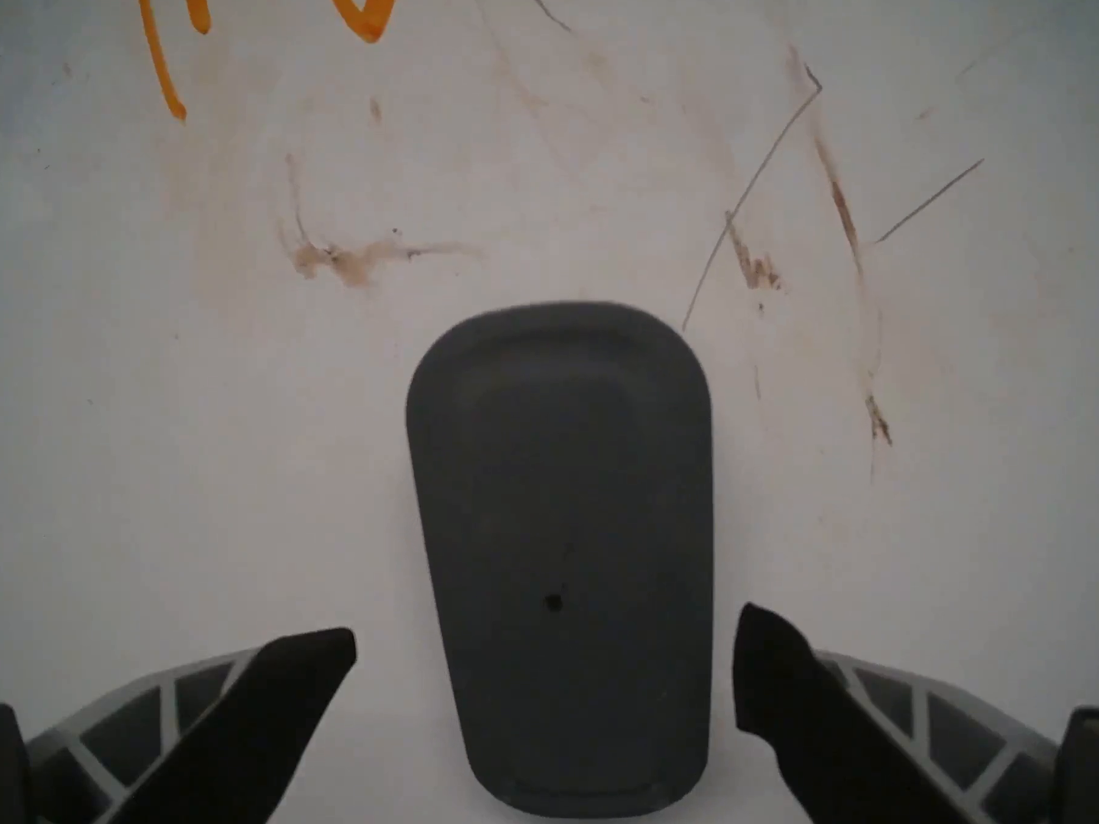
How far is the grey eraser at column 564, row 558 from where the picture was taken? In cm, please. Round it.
12 centimeters

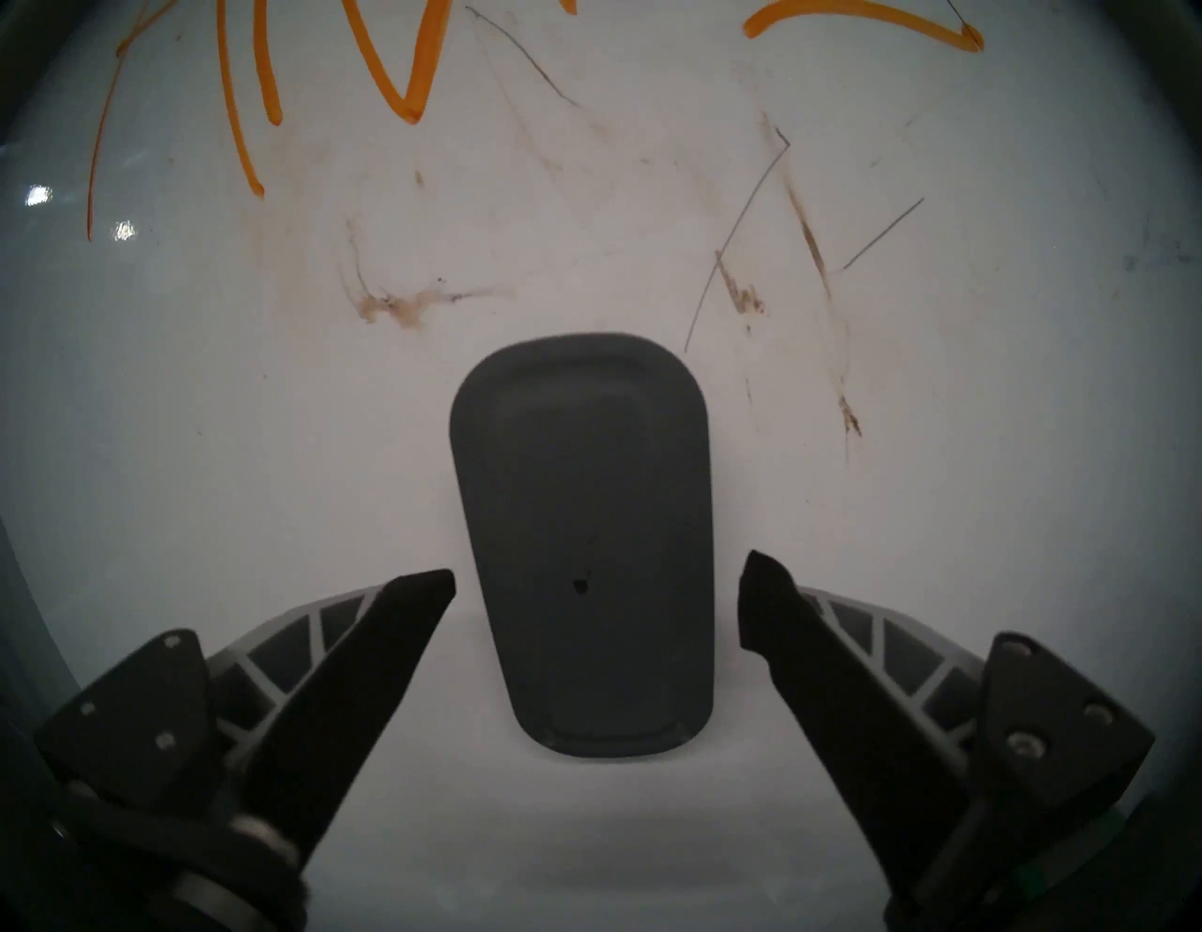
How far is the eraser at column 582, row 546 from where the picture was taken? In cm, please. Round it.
11 centimeters

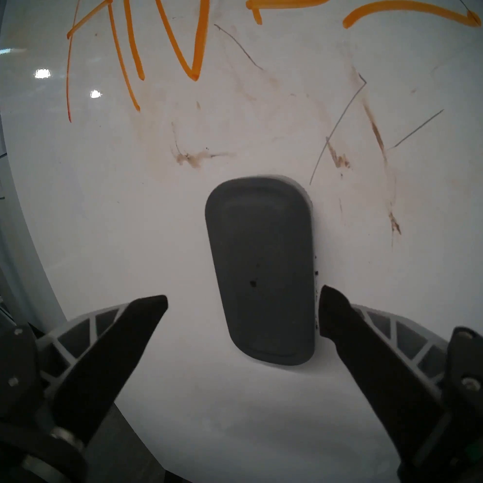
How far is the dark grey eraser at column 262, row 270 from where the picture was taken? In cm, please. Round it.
13 centimeters

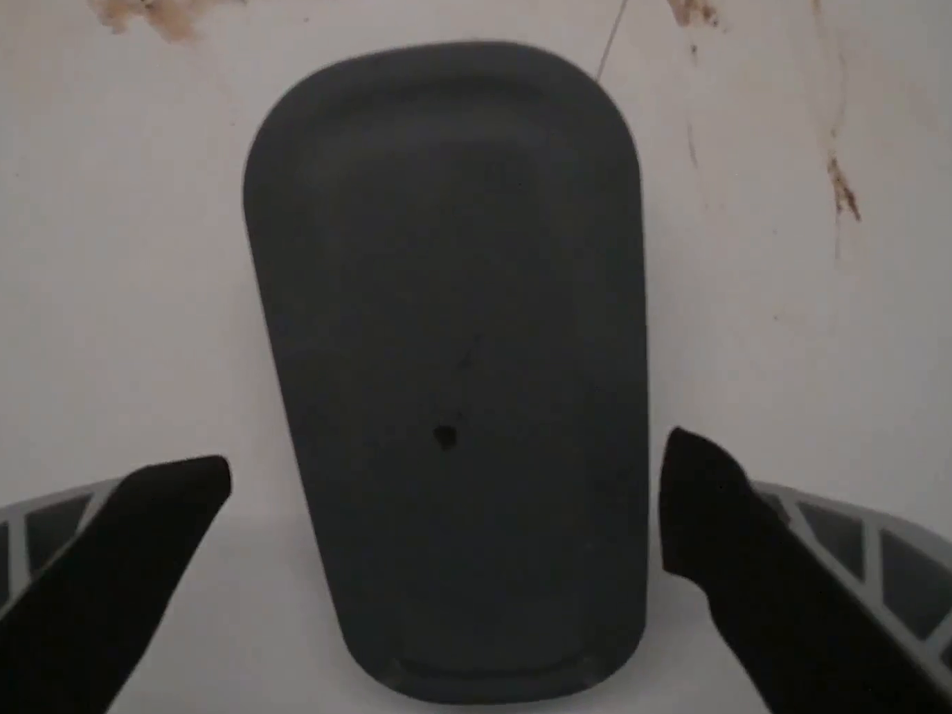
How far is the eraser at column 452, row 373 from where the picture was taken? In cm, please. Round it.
10 centimeters

